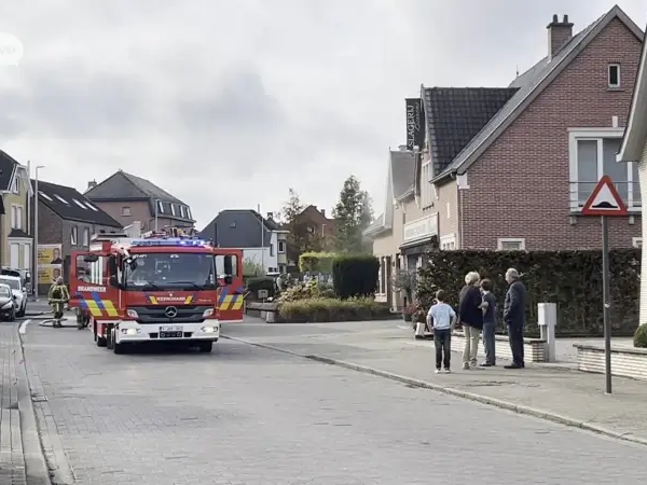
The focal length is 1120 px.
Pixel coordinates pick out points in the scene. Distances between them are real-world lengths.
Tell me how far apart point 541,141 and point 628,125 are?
408 inches

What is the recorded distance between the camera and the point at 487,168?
3573cm

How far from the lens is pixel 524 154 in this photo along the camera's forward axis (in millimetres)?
35948

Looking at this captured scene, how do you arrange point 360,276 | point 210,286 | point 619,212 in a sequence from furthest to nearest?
point 360,276 → point 210,286 → point 619,212

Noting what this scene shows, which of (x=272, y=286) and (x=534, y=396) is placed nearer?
(x=534, y=396)

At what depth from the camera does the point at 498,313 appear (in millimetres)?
29018

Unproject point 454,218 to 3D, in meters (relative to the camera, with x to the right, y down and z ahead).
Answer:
(4.27, -0.79, 36.51)

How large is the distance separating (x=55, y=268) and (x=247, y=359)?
57.9 meters

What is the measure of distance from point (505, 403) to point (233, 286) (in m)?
11.7

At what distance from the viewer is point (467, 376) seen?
759 inches

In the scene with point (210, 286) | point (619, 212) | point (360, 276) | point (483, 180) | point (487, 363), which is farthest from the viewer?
point (360, 276)

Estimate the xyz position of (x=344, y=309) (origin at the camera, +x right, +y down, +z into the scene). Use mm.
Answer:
(802, 2568, 42808)

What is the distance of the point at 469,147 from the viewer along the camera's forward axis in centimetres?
3765

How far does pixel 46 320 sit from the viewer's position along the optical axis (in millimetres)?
43681

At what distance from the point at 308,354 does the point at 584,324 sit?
26.7ft

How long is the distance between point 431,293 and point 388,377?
8832 mm

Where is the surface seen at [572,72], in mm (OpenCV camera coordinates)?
(8016, -5479, 36027)

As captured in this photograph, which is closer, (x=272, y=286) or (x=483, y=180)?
(x=483, y=180)

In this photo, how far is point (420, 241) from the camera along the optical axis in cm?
4147

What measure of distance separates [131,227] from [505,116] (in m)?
12.5

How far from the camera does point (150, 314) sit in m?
24.9

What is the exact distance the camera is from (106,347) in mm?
28755
